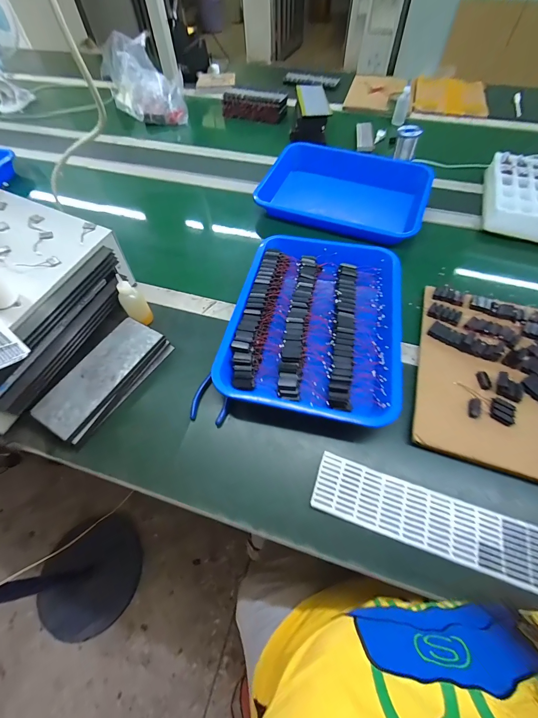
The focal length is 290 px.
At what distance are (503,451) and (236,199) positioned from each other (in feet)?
5.123

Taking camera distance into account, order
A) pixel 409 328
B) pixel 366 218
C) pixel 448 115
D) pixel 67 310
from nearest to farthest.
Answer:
pixel 67 310 < pixel 409 328 < pixel 366 218 < pixel 448 115

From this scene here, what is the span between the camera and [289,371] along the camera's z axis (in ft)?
1.401

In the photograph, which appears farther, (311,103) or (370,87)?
(370,87)

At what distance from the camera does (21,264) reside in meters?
0.417

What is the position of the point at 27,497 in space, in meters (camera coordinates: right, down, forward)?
(-0.875, 0.502, 1.059)

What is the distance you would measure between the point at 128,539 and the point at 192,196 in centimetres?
160.9

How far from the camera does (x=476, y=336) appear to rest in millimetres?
462

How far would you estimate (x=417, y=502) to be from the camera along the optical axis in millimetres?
372

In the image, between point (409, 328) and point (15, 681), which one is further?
point (15, 681)

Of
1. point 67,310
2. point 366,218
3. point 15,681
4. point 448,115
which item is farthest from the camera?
point 448,115

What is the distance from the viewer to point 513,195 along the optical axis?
618 mm

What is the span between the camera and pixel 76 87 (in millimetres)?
1210

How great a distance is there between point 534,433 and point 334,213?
684 millimetres

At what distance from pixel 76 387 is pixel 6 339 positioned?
10.7 centimetres

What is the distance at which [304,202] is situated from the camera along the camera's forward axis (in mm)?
823

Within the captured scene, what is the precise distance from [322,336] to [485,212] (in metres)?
0.564

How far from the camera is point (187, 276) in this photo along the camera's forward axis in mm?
1900

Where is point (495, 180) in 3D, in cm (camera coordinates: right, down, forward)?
(51.6, -40.5, 66.5)

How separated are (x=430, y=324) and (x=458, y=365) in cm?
8.2

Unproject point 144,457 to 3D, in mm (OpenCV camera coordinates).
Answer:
(-204, 160, 477)

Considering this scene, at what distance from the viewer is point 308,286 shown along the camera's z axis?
20.44 inches

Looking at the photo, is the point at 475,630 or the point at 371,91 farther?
the point at 371,91
